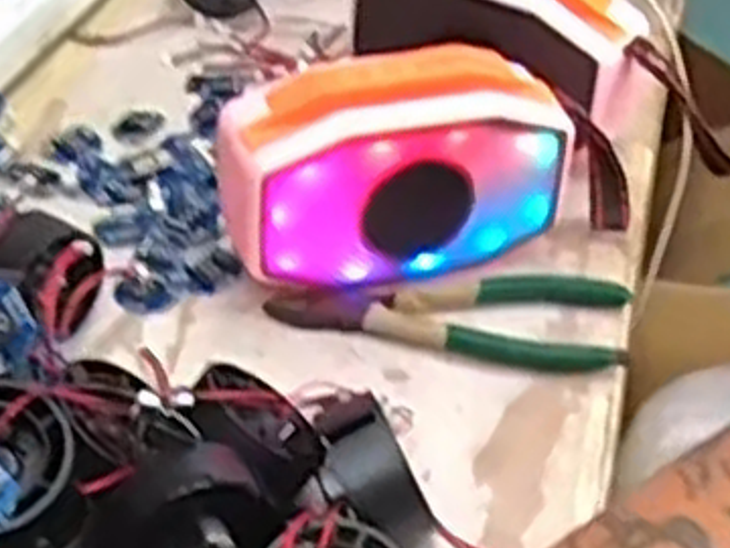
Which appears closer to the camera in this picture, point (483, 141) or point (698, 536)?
point (698, 536)

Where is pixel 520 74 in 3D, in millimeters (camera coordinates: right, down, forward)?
(68, -88, 569)

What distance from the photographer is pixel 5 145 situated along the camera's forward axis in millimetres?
629

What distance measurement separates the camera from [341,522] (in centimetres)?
40.7

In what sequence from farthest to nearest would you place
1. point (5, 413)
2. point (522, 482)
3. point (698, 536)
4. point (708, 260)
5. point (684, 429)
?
point (708, 260) → point (684, 429) → point (522, 482) → point (5, 413) → point (698, 536)

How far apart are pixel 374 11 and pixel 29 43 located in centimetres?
18.0

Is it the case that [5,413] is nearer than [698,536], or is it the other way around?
[698,536]

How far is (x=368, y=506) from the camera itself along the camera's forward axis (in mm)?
417

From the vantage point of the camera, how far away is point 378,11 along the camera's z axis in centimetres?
66.9

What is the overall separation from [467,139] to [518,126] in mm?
24

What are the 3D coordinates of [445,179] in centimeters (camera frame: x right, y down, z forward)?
(3.4, -4.0, 55.0)

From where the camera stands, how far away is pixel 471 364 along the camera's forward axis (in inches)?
20.98

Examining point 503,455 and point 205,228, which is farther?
point 205,228

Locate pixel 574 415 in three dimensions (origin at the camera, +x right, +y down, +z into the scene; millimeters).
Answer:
(83, 56, 510)

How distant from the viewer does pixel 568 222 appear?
1.997ft

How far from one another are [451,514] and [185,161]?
0.245 m

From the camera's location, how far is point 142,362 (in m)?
0.522

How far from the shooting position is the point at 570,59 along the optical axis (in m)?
0.617

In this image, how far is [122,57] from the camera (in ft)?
2.358

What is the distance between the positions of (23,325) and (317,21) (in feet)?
1.234

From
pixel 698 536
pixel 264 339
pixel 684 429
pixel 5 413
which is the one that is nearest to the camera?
pixel 698 536

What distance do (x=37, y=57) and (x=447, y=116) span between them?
0.853 ft

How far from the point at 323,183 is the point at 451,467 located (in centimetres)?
12.7
